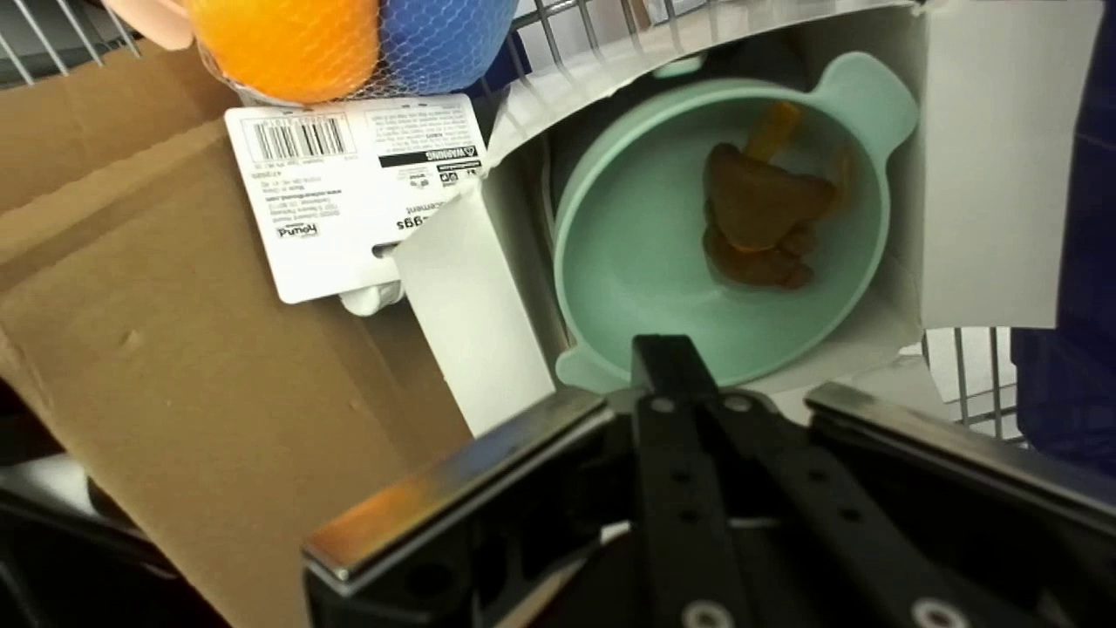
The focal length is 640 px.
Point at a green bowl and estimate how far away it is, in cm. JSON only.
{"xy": [642, 280], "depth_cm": 27.7}
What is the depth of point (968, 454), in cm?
10.9
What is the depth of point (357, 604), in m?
0.080
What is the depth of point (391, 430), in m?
0.272
